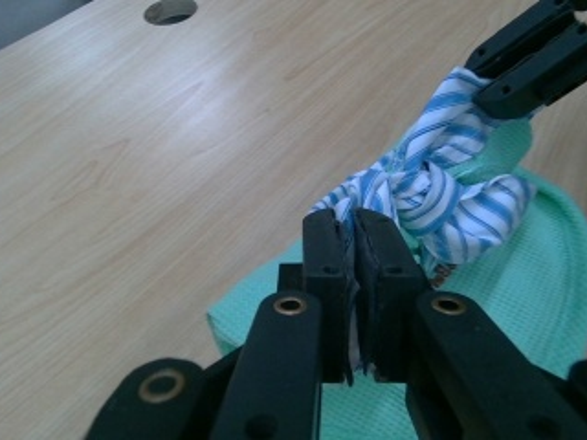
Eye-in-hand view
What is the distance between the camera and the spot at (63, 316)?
19.9 cm.
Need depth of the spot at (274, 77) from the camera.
29.6 cm.
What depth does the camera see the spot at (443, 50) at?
30.0 cm.
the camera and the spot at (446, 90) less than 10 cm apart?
Nope.
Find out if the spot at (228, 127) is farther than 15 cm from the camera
Yep.
